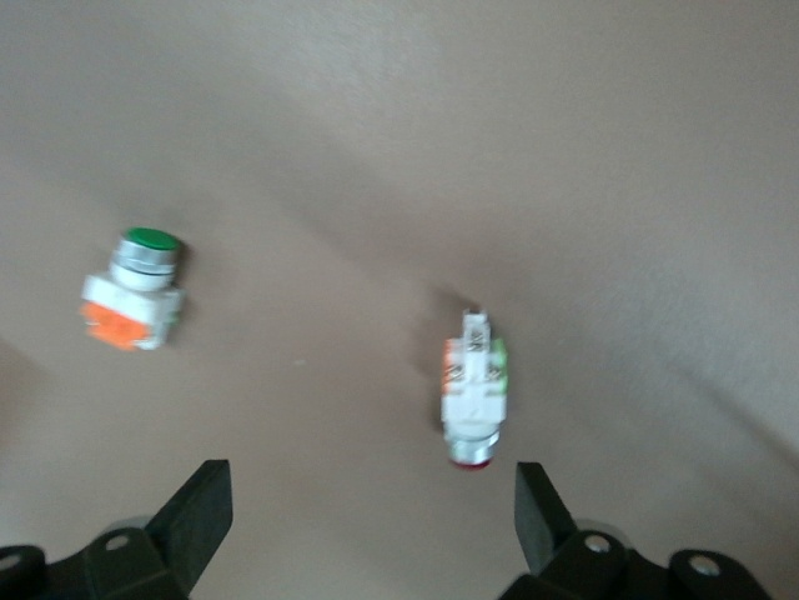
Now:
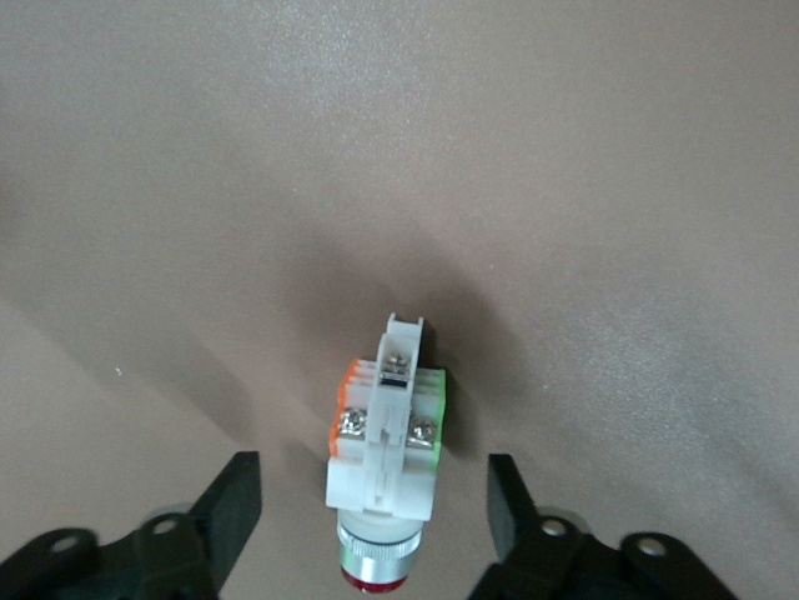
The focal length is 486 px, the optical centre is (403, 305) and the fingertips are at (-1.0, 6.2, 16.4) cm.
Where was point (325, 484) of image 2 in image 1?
[440, 408]
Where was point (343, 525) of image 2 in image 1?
[452, 433]
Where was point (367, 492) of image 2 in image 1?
[465, 411]
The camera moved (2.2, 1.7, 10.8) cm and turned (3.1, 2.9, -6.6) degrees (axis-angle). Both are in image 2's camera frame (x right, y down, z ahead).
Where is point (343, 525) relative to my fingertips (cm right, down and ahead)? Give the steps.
In image 1: (452, 433)
Lens distortion: small
Without the rotation = (452, 433) rotated by (-3.1, -2.9, 6.6) degrees = (411, 465)
Parallax in x = 411 - 343 = 68 px
Pixels from centre = 411 - 403 = 8 px
Depth = (focal length * move right - pixels from centre * move ahead) / parallax = (486 * 2.2 - 8 * 10.8) / 68 = (1069.2 - 86.4) / 68 = 982.8 / 68 = 14.5 cm
Right of the camera = (x - centre x) * depth / focal length = (343 - 403) * 14.5 / 486 = -1.8 cm
Down from the camera = (y - centre y) * depth / focal length = (525 - 305) * 14.5 / 486 = 6.6 cm
From the fingertips = (right, down, depth) - fingertips = (-1.8, 6.6, 14.5) - (-1.0, 6.2, 16.4) = (-0.8, 0.4, -1.9) cm
Between the fingers? yes
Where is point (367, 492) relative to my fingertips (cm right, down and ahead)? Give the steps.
In image 1: (465, 411)
Lens distortion: small
Without the rotation = (465, 411) rotated by (-3.1, -2.9, 6.6) degrees = (427, 443)
Parallax in x = 427 - 367 = 60 px
Pixels from centre = 427 - 403 = 24 px
Depth = (focal length * move right - pixels from centre * move ahead) / parallax = (486 * 2.2 - 24 * 10.8) / 60 = (1069.2 - 259.2) / 60 = 810 / 60 = 13.5 cm
Right of the camera = (x - centre x) * depth / focal length = (367 - 403) * 13.5 / 486 = -1.0 cm
Down from the camera = (y - centre y) * depth / focal length = (492 - 305) * 13.5 / 486 = 5.2 cm
From the fingertips = (right, down, depth) - fingertips = (-1.0, 5.2, 13.5) - (-1.0, 6.2, 16.4) = (0.0, -1.0, -2.9) cm
Between the fingers? maybe
